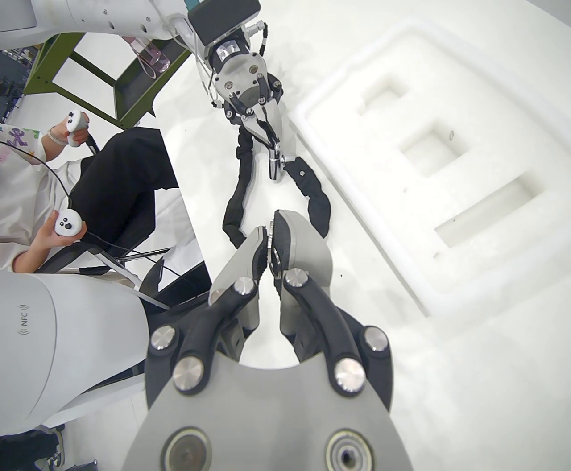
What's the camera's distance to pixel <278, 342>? 297 millimetres.
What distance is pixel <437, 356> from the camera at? 213 millimetres.
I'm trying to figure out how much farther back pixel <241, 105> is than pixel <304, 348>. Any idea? 200 millimetres.
